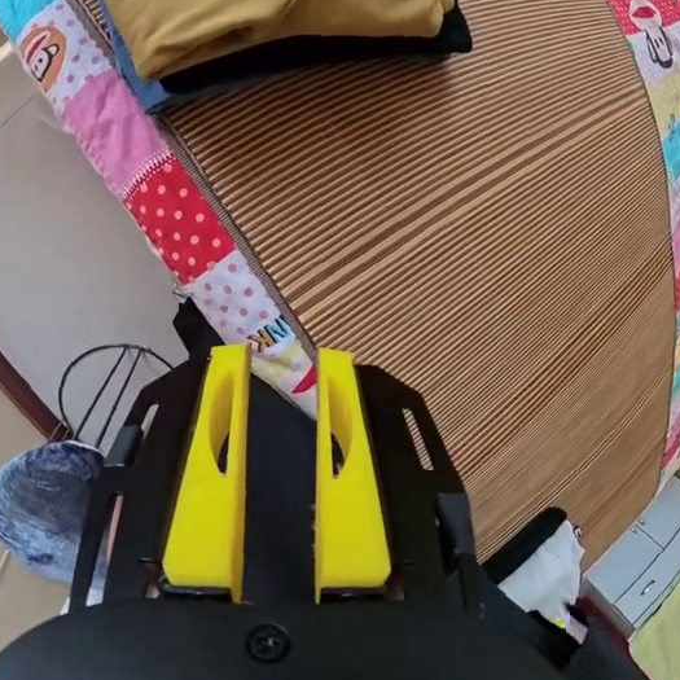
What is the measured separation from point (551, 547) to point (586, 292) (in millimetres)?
487

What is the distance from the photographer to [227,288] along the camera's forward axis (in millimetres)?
309

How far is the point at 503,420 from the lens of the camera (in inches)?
19.03

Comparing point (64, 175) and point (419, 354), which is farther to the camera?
point (64, 175)

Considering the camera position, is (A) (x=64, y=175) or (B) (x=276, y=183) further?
(A) (x=64, y=175)

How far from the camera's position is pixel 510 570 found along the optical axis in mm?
590

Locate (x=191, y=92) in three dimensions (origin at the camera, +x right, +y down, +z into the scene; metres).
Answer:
(-0.105, -0.189, 0.225)

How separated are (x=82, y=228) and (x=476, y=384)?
0.846 metres

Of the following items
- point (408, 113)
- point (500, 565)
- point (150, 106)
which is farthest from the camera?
point (500, 565)

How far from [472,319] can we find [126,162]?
0.387m

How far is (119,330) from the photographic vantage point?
772mm

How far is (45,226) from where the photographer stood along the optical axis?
643 mm

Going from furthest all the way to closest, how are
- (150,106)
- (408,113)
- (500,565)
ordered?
(500,565), (408,113), (150,106)

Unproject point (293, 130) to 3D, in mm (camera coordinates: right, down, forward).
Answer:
(-36, -186, 293)

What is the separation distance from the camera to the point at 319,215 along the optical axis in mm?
319

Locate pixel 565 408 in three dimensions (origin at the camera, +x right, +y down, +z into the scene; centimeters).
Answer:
(37.0, 10.5, 53.4)

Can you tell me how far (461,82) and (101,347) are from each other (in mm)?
892

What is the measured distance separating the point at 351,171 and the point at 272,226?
0.090m

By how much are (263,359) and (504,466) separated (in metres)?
0.408

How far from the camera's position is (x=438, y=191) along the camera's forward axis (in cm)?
35.3

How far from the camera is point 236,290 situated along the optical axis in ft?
1.022

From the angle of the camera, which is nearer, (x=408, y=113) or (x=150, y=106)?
(x=150, y=106)

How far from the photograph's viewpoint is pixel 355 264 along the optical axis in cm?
34.2
